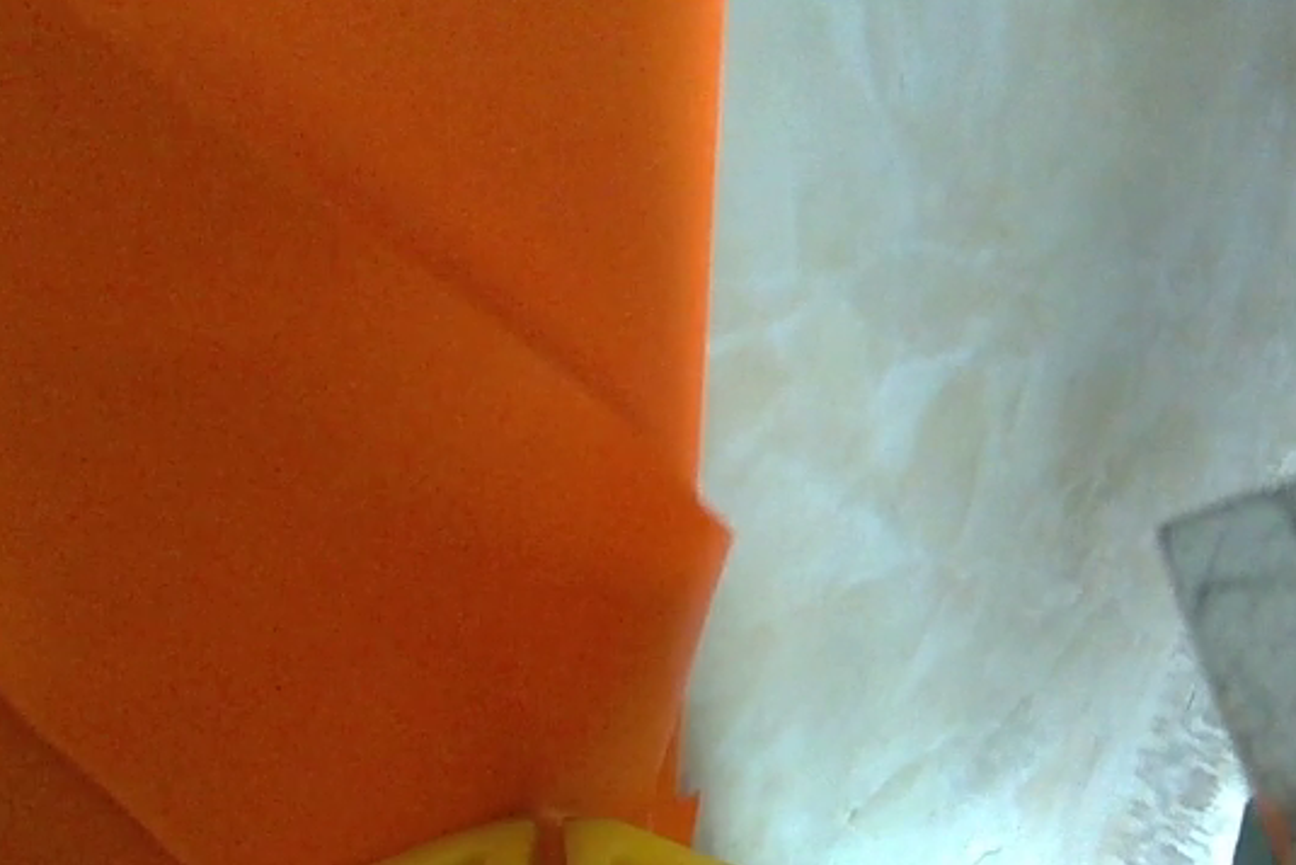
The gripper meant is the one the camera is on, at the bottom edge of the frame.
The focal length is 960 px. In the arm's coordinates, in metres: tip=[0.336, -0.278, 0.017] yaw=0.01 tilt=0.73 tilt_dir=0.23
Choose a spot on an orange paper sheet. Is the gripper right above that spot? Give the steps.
Orange paper sheet: pixel (250, 541)
Going straight down, the gripper lands at: (537, 855)
Error right in the image ≈ -0.028 m
Error up in the image ≈ 0.039 m
Image right, in the arm's axes = (cos(yaw), sin(yaw)) = (cos(0.01), sin(0.01)) = (1.000, 0.010)
Image up, in the arm's axes = (-sin(yaw), cos(yaw)) = (-0.010, 1.000)
Move = error right × image right + error up × image up = -0.028 × (1.000, 0.010) + 0.039 × (-0.010, 1.000) = (-0.028, 0.039) m
Goal = tip + move = (0.336, -0.278) + (-0.028, 0.039) = (0.308, -0.239) m
Distance to move = √((-0.028)² + 0.039²) = 0.048 m
Lined up (within 0.02 m)? 0.048 ≥ 0.02, so no
